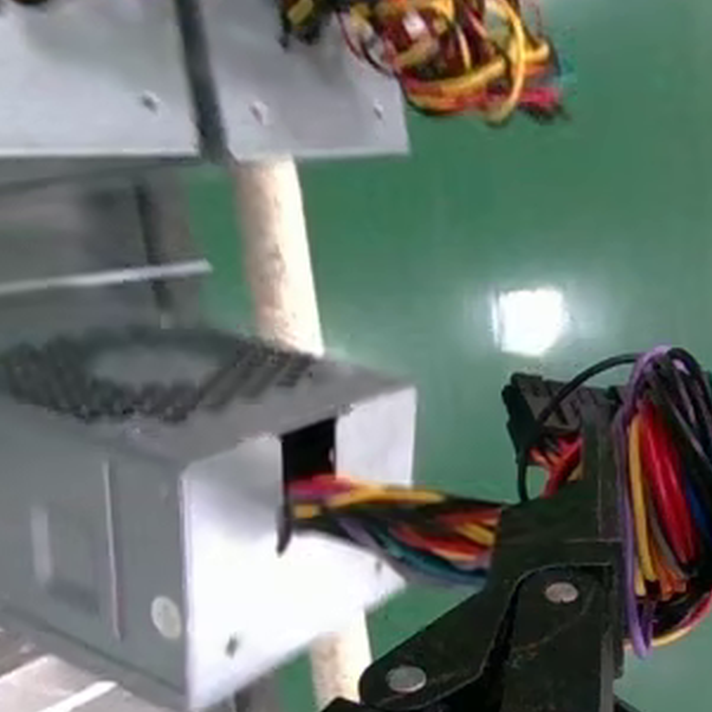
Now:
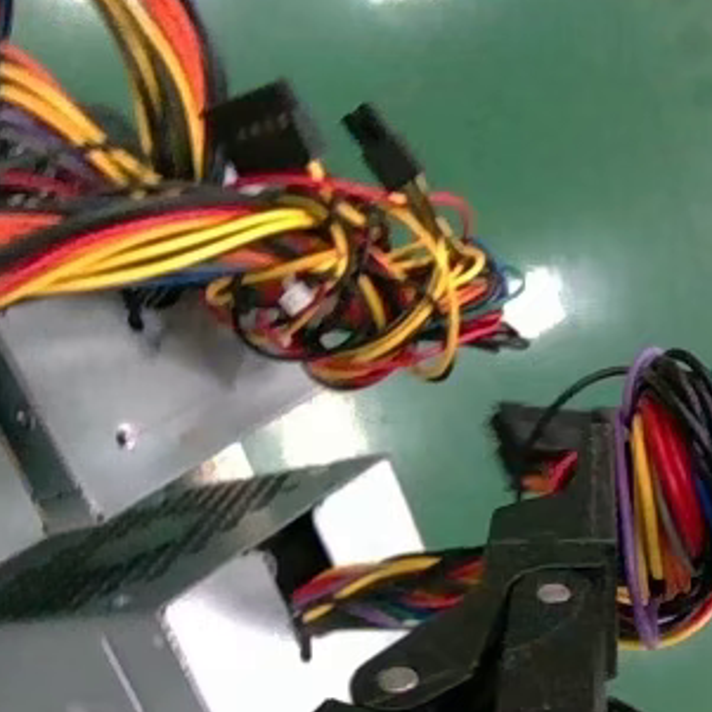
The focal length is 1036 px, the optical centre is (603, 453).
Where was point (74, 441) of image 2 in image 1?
[230, 99]
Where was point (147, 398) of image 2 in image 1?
[282, 92]
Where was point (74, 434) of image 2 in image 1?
[231, 94]
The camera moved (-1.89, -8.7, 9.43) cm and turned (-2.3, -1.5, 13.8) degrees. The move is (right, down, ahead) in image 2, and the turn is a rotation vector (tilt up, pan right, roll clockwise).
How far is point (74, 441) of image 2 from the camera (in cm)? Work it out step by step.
Match in image 1: (230, 99)
Lens distortion: small
Without the rotation = (230, 99) rotated by (2.3, 1.5, -13.8) degrees = (177, 153)
Parallax in y = 153 − 441 = -288 px
Pixels from centre = 153 − 453 = -300 px
Depth = (focal length × move down − pixels from centre × move ahead) ÷ parallax = (1036 × (-8.7) − (-300) × 9.43) ÷ (-288) = (-9013.2 − (-2829)) ÷ (-288) = -6184.2 ÷ (-288) = 21.5 cm
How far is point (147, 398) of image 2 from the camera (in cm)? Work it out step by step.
Match in image 1: (282, 92)
Lens distortion: small
Without the rotation = (282, 92) rotated by (2.3, 1.5, -13.8) degrees = (225, 133)
Parallax in y = 133 − 398 = -265 px
Pixels from centre = 133 − 453 = -320 px
Depth = (focal length × move down − pixels from centre × move ahead) ÷ parallax = (1036 × (-8.7) − (-320) × 9.43) ÷ (-265) = (-9013.2 − (-3017.6)) ÷ (-265) = -5995.6 ÷ (-265) = 22.6 cm
